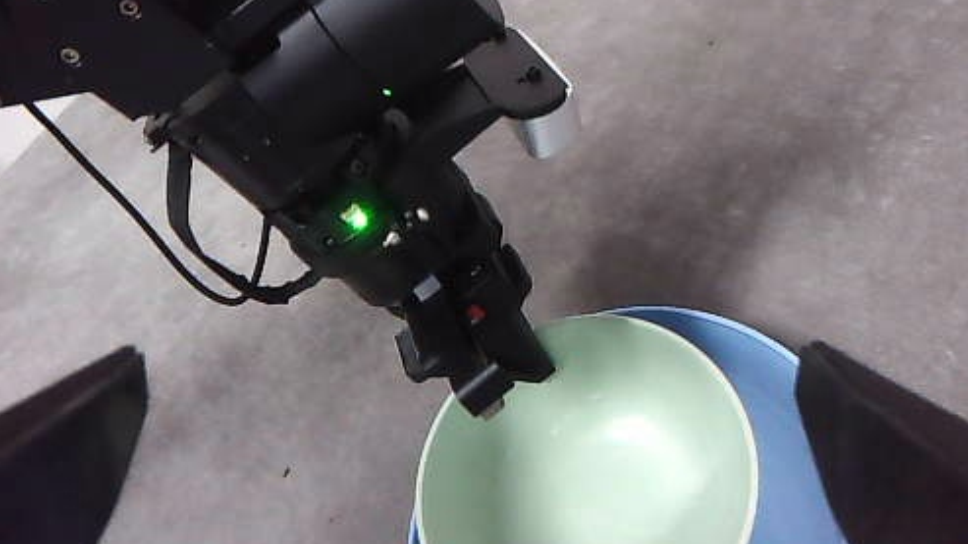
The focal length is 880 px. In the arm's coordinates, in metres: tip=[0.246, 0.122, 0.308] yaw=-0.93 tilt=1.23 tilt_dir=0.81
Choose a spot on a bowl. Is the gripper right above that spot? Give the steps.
Bowl: pixel (593, 497)
Where the gripper would land: below the image
Gap right in the image ≈ -0.063 m
Gap up in the image ≈ 0.108 m
Image right, in the arm's axes = (cos(yaw), sin(yaw)) = (cos(-0.93), sin(-0.93)) = (0.598, -0.802)
Image up, in the arm's axes = (-sin(yaw), cos(yaw)) = (0.802, 0.598)
Move = gap right × image right + gap up × image up = -0.063 × (0.598, -0.802) + 0.108 × (0.802, 0.598) = (0.049, 0.115) m
New position = tip + move = (0.246, 0.122) + (0.049, 0.115) = (0.295, 0.237) m
Distance to move = √(0.049² + 0.115²) = 0.125 m
Lined up (within 0.02 m)? 0.125 ≥ 0.02, so no
